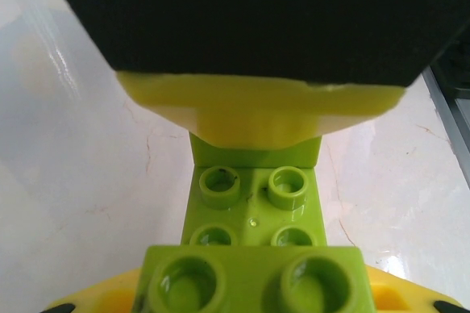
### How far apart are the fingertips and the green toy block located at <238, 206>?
About 3.0 centimeters

